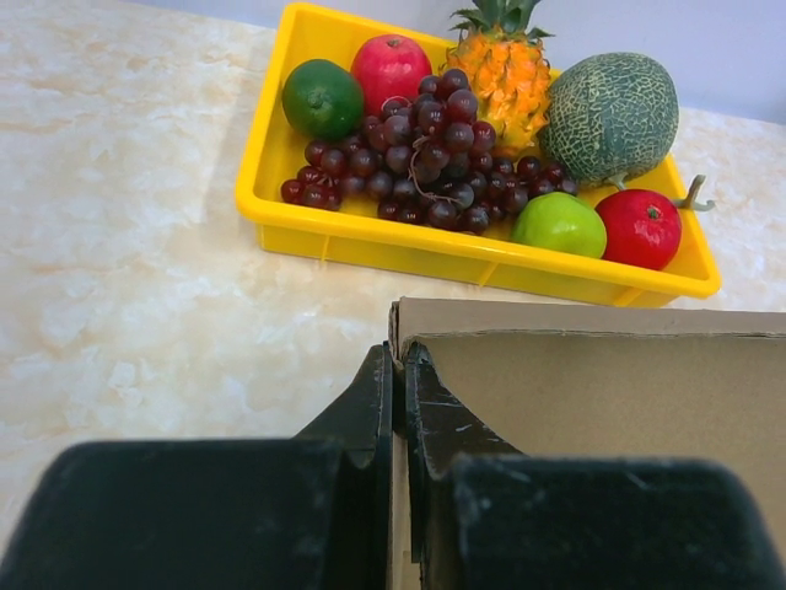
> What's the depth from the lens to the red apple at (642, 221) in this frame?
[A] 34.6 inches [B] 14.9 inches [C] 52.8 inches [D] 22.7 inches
B
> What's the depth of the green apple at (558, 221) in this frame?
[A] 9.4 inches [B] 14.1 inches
B
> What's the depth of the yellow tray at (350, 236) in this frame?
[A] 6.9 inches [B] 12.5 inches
B
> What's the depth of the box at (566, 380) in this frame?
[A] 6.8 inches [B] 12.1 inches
A
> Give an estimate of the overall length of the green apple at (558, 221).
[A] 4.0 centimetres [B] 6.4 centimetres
B
